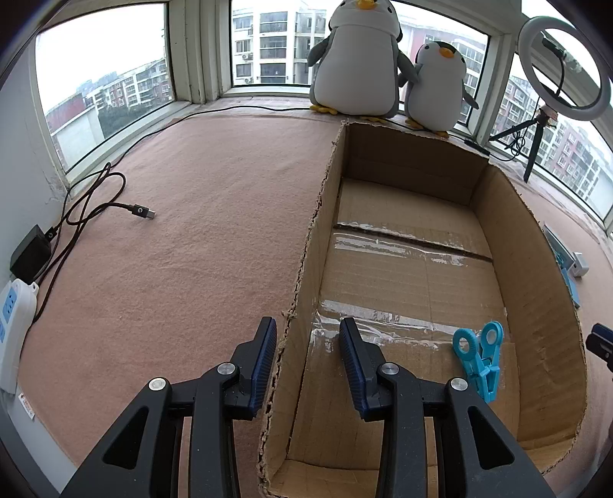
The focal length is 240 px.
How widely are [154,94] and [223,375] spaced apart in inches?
24.35

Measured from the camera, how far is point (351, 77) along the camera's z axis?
329 mm

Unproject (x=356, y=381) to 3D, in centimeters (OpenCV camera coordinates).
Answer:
(1.8, 4.5, 7.9)

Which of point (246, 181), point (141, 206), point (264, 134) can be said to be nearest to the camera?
point (141, 206)

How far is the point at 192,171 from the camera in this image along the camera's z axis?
24.1cm

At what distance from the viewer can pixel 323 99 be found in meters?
0.376

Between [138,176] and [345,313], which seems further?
[138,176]

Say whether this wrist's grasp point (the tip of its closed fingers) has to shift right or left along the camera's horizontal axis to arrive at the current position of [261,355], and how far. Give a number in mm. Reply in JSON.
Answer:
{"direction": "left", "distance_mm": 18}

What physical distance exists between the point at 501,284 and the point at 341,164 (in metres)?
0.182

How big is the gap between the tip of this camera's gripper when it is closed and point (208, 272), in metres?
0.079

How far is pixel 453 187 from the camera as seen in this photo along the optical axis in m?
0.210

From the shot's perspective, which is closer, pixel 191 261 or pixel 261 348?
pixel 261 348

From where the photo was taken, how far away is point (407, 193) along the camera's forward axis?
22.2 cm

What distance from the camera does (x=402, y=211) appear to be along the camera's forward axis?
202mm

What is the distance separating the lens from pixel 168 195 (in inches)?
8.35

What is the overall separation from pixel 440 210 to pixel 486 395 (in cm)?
17.8

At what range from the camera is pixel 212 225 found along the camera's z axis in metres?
0.186

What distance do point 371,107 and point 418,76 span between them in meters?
0.132

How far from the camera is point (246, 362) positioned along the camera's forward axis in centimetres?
8.0

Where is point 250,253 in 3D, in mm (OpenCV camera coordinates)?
(-42, -5, 168)

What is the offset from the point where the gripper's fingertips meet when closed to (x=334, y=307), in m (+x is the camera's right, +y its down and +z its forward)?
(0.017, -0.006, 0.011)

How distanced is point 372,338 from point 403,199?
14.7cm

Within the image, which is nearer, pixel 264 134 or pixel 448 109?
pixel 264 134

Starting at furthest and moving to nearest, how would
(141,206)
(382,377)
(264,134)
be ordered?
(264,134) > (141,206) > (382,377)

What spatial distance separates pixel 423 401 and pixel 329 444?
5.9cm

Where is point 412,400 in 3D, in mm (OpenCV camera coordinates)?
(33, 44, 60)

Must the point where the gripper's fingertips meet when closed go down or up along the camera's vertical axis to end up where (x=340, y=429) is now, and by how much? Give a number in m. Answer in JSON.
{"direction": "down", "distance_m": 0.050}
